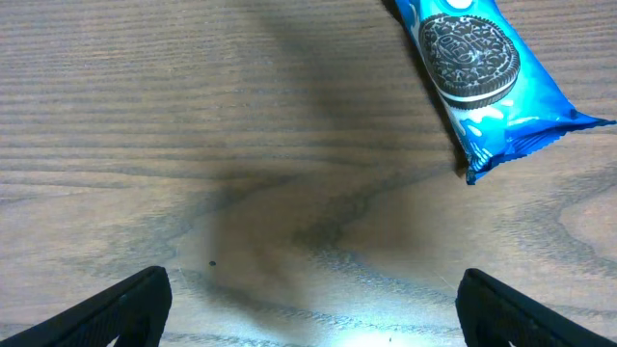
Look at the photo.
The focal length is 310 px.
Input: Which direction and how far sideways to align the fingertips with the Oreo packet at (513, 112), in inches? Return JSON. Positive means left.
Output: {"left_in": -3.3}
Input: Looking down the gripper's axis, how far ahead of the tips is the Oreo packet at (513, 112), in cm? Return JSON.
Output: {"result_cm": 5.6}
